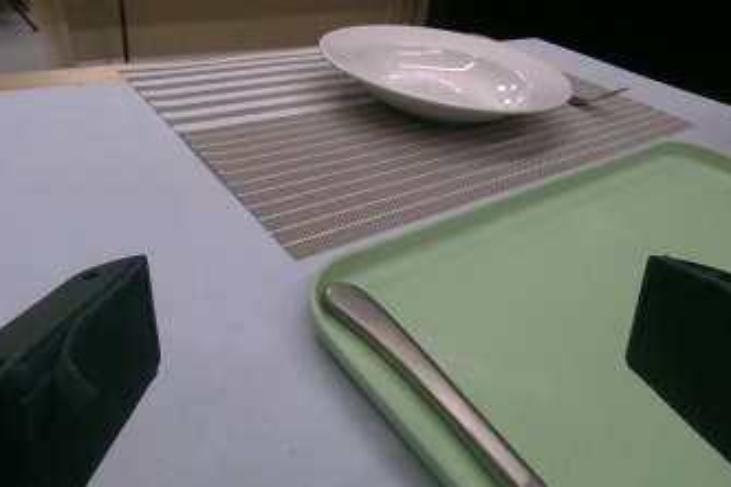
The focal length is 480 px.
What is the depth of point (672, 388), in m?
0.087
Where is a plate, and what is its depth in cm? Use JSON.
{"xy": [445, 76], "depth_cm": 46.1}
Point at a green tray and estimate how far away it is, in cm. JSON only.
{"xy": [507, 283], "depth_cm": 23.5}
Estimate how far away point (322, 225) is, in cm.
25.9
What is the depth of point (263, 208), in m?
0.265
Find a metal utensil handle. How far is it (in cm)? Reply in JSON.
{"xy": [348, 302], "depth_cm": 20.1}
